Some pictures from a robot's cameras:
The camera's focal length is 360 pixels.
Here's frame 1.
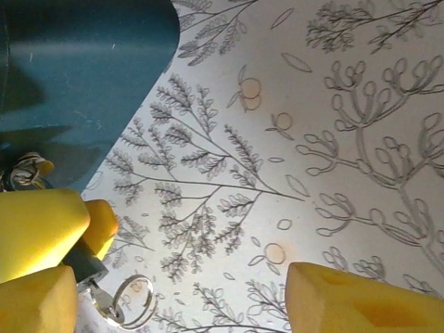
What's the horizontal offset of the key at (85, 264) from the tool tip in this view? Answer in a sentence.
My estimate is 35 millimetres to the left.
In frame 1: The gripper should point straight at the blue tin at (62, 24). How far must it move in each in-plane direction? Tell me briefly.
Just 30 millimetres to the left and 61 millimetres up.
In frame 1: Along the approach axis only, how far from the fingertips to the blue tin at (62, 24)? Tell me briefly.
25 millimetres from the fingertips.
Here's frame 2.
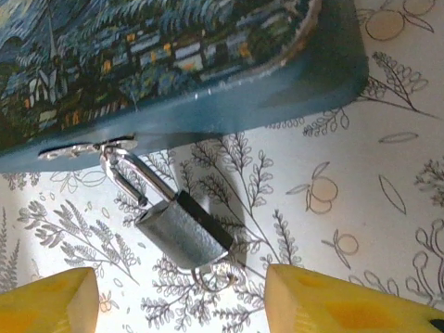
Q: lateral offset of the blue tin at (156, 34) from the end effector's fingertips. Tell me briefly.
Approximately 6 millimetres to the left.
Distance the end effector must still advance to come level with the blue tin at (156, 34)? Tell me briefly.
18 millimetres more.
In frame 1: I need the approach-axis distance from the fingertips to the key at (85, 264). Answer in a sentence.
The key at (85, 264) is 34 millimetres ahead.
